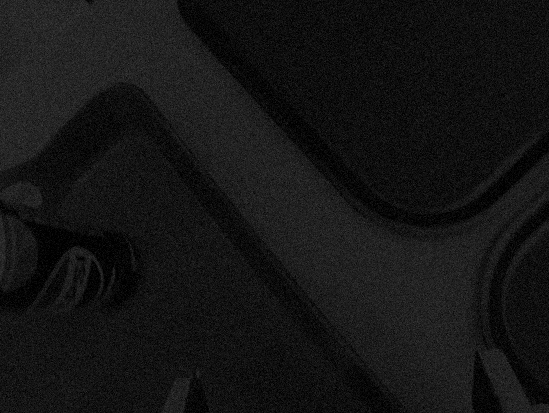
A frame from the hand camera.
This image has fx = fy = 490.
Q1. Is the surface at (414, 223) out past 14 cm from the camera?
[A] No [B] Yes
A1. [B]

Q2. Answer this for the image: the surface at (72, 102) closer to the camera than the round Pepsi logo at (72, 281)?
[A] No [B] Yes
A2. [A]

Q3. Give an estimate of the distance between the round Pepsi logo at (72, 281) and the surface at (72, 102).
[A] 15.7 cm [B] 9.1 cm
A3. [A]

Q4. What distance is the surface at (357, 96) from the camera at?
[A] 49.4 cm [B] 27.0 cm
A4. [B]

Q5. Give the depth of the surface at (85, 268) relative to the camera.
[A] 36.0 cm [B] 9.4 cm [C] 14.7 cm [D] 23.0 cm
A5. [D]

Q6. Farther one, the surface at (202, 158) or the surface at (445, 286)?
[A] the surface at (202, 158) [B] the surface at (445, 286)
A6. [A]

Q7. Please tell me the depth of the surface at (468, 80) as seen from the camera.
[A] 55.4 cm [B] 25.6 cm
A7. [B]

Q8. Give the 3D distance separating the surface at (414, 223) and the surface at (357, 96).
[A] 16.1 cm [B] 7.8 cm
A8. [B]

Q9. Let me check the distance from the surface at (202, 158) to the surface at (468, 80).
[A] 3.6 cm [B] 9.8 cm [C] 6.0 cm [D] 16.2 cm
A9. [D]

